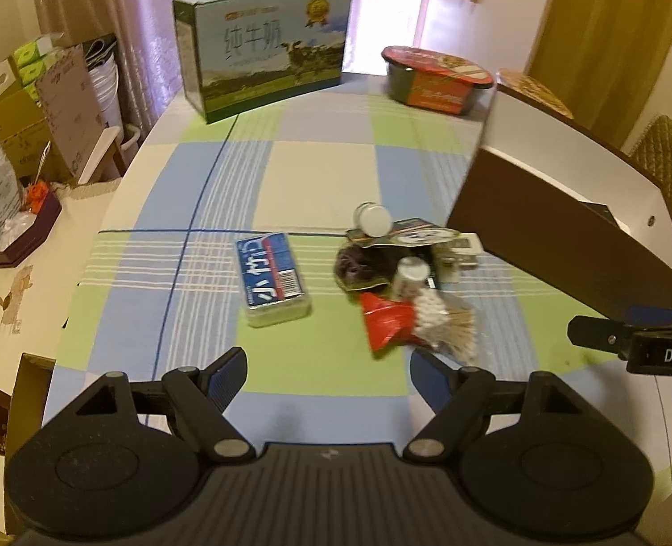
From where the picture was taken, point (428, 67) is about 46 cm away.
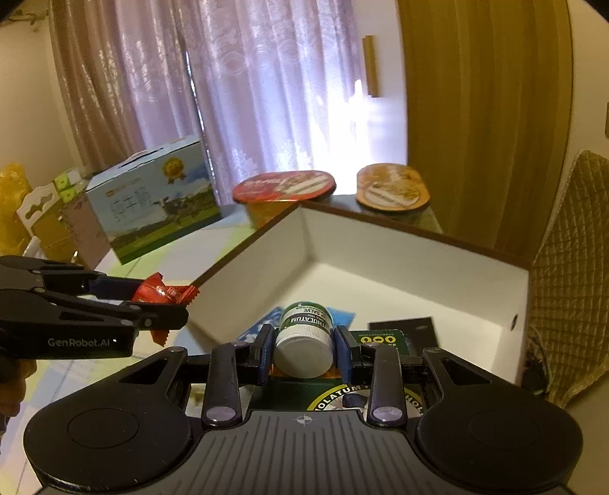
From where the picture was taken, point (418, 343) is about 29 cm away.
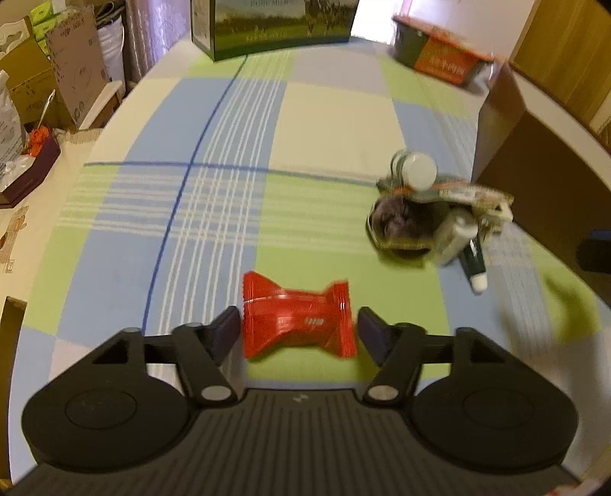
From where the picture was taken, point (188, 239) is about 20 cm away.
